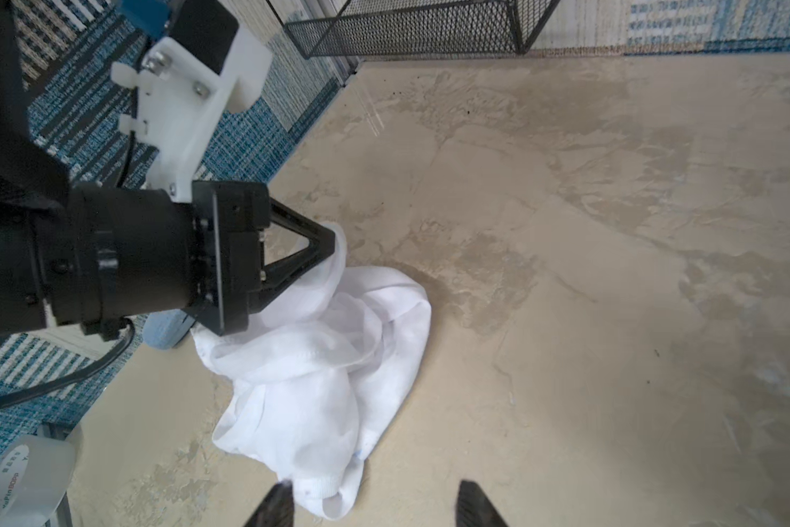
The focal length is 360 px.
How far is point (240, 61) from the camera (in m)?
0.177
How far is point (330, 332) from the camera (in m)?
0.262
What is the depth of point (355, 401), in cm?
27.9
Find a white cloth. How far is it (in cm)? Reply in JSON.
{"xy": [322, 364], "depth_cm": 25.1}
